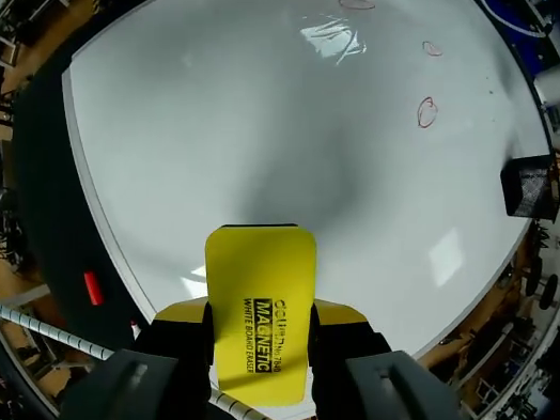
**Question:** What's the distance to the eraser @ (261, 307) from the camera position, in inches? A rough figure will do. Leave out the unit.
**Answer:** 3

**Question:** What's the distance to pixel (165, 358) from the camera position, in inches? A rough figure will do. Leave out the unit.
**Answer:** 2

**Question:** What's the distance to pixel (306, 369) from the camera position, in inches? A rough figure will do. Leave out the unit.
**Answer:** 4

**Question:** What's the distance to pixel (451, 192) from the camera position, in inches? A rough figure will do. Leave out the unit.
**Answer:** 8

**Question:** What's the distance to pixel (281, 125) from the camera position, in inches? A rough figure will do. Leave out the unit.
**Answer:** 7

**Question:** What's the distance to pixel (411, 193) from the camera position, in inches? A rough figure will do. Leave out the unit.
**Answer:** 8

